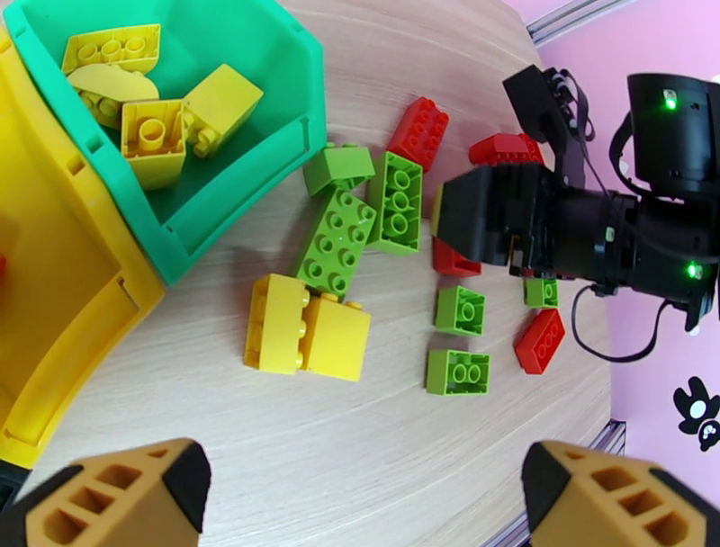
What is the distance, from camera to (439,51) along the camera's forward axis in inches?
13.10

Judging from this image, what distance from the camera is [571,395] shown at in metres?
0.387

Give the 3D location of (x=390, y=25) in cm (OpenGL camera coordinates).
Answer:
(2.6, 24.4, -30.0)

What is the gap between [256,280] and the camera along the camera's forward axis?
0.210 m

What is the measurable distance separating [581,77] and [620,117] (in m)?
0.102

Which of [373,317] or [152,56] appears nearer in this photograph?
[152,56]

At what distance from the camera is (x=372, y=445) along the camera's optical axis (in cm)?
23.5

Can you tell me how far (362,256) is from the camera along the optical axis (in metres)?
0.250

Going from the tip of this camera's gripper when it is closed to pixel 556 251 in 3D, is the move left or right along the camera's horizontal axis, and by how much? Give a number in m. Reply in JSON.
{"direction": "right", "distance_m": 0.110}

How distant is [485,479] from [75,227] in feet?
1.183

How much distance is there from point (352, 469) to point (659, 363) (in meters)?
0.554

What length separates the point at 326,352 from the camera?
0.194 meters

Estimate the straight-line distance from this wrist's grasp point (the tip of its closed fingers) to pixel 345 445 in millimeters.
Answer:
147

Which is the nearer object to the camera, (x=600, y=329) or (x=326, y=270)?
(x=326, y=270)

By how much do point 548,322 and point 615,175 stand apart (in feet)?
1.193

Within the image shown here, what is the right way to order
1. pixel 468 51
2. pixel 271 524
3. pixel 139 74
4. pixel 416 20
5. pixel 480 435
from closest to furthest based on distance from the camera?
pixel 139 74
pixel 271 524
pixel 480 435
pixel 416 20
pixel 468 51

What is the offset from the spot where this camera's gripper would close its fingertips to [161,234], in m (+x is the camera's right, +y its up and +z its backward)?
(-0.083, 0.067, -0.045)

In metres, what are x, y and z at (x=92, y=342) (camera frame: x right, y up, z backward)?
(-0.114, -0.026, -0.126)

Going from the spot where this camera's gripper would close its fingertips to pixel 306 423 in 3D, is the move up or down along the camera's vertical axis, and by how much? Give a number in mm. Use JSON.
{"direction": "down", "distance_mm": 37}

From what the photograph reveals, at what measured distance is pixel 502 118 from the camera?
1.225 ft

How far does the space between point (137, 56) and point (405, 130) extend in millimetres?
197

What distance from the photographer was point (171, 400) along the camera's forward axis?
174 millimetres

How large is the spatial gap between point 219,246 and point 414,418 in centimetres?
17.5

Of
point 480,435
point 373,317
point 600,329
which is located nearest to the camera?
point 373,317

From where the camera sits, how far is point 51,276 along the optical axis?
0.142 meters

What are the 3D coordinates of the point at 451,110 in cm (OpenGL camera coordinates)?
(8.3, 16.0, -32.4)
